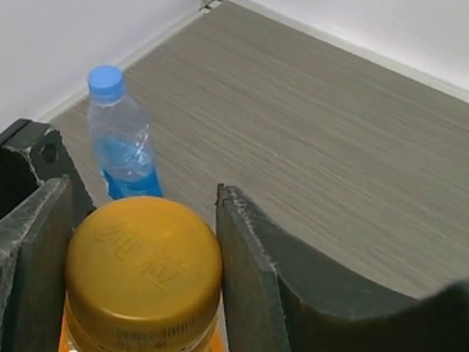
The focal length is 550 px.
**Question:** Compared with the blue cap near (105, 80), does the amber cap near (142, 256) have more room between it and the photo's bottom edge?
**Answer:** no

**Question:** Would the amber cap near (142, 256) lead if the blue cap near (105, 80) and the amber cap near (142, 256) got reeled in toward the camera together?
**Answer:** yes

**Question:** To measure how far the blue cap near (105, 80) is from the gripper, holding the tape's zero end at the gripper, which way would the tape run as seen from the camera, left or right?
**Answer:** left

